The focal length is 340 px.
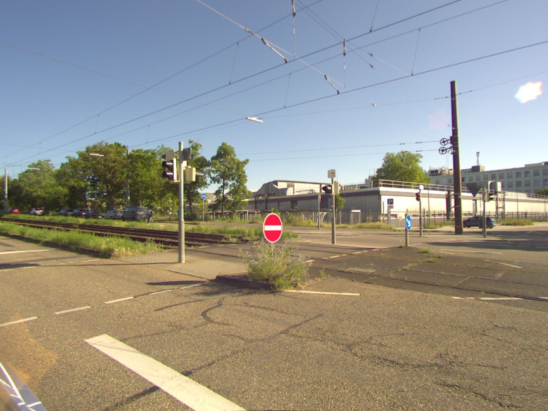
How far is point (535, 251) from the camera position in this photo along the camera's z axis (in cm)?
1257

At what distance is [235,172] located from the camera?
46.4 m

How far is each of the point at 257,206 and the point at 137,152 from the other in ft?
91.3

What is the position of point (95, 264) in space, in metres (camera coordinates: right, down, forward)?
(-5.01, 1.60, 9.63)

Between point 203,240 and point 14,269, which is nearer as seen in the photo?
point 14,269

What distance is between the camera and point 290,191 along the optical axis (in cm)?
6847

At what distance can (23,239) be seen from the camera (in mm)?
17047

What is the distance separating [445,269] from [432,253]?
11.2 feet

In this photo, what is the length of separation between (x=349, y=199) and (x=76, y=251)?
151 feet

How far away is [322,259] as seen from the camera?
32.5 ft

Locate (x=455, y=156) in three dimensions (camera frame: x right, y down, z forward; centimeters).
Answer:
(1331, -353, 2497)

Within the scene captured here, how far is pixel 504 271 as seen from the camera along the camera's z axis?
26.5 ft

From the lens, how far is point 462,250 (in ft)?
42.0

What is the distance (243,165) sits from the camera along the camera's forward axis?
142 feet

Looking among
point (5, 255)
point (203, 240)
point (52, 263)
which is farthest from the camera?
point (203, 240)

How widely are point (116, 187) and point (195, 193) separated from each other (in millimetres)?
24924

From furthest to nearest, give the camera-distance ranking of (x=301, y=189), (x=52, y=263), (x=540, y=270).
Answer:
(x=301, y=189) → (x=52, y=263) → (x=540, y=270)

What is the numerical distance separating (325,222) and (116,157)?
4442cm

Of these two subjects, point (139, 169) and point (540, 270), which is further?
point (139, 169)

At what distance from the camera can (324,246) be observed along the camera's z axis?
539 inches

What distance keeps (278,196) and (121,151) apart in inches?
1294

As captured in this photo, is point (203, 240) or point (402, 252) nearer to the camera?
point (402, 252)

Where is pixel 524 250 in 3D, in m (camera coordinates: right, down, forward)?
(9.76, 1.70, 13.23)
